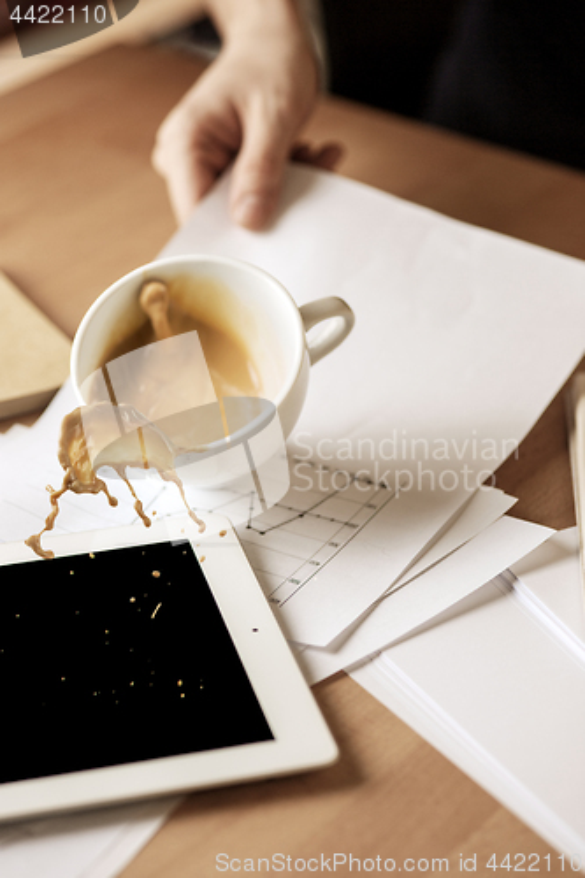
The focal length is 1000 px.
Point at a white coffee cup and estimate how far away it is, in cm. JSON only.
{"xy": [232, 311], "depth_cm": 42.2}
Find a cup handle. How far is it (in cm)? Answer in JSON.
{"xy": [331, 329], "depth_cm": 43.0}
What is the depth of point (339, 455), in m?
0.460
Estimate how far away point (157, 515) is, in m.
0.407
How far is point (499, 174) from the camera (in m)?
0.610
